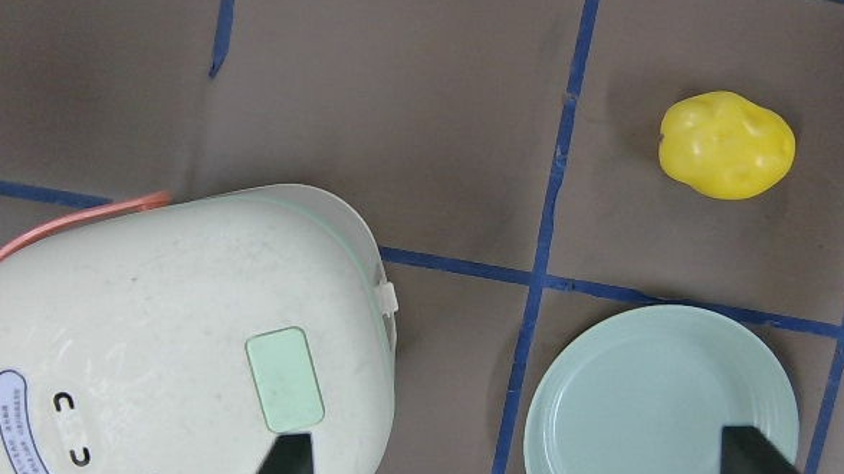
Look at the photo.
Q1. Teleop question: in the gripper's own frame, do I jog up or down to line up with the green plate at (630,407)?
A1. down

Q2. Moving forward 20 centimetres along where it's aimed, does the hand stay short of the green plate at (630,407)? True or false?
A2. true

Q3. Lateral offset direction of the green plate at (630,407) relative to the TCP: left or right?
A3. right

